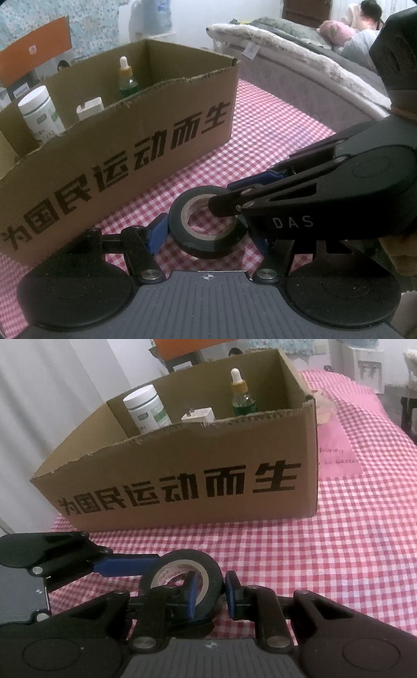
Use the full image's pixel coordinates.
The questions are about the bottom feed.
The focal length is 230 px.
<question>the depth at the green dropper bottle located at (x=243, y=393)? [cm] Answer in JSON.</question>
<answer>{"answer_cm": 26.2}</answer>
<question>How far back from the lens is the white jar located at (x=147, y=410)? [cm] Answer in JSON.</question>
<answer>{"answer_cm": 30.0}</answer>
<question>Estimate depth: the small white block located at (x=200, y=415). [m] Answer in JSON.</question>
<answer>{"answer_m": 0.294}</answer>
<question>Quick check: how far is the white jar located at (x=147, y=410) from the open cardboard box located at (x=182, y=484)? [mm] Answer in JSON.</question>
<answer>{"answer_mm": 182}</answer>
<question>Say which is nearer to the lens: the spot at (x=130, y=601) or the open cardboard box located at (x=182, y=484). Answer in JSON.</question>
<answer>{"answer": "spot at (x=130, y=601)"}</answer>
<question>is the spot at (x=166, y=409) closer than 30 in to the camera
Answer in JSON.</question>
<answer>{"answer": true}</answer>
